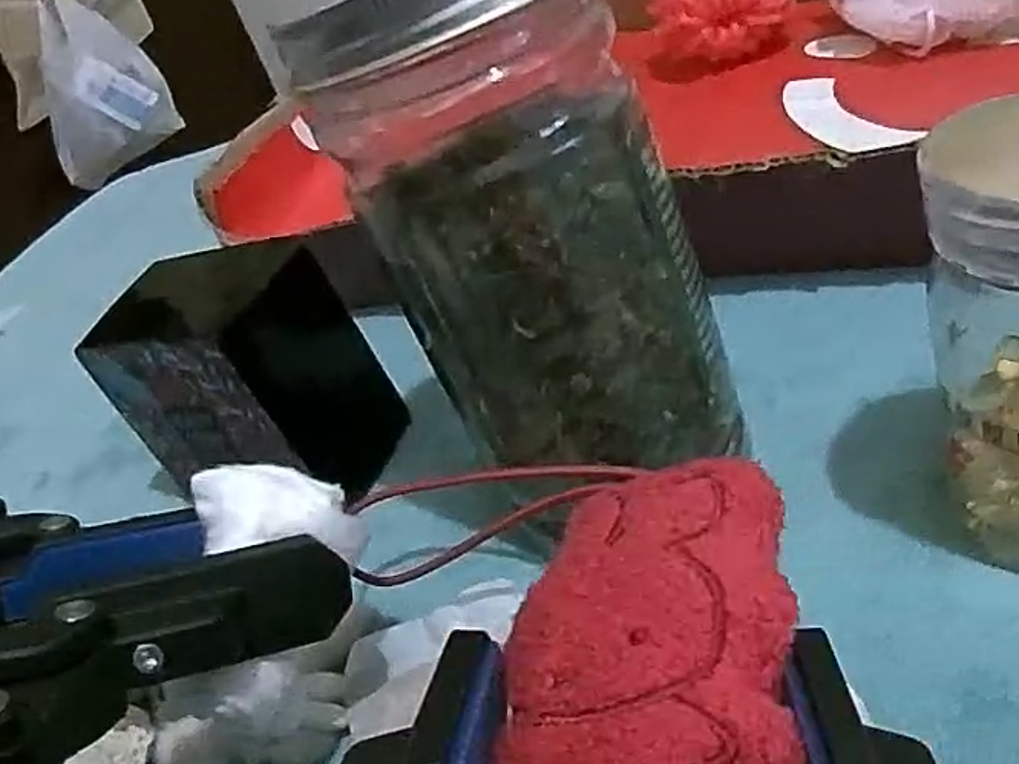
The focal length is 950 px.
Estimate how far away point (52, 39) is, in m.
1.12
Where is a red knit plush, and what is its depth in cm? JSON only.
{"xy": [650, 737], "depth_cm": 9.3}
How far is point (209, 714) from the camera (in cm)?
17.5
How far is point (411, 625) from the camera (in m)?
0.19
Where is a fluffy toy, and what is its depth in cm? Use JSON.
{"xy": [717, 11], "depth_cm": 36.5}
